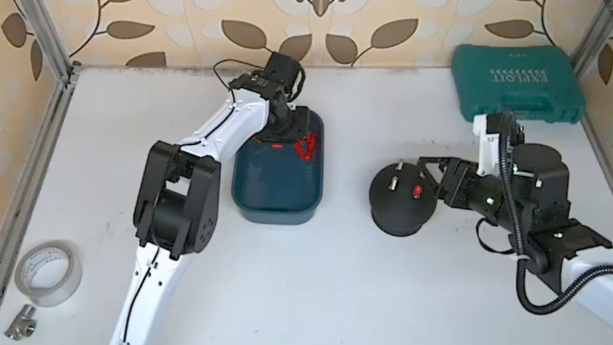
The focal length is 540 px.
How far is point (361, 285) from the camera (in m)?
0.909
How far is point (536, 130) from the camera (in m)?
1.118
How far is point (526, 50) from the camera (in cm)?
119.4
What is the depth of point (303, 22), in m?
1.169
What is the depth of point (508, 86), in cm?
114.7
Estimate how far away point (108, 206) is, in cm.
68.2
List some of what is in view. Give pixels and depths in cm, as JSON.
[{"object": "green plastic tool case", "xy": [533, 82], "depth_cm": 113.7}, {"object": "black dome screw fixture", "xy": [395, 199], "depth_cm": 90.3}, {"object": "clear tape roll", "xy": [49, 272], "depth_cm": 92.4}]
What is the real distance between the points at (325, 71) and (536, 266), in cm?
70.8
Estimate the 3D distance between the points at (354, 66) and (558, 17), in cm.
44.9
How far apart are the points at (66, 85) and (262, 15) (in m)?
0.483
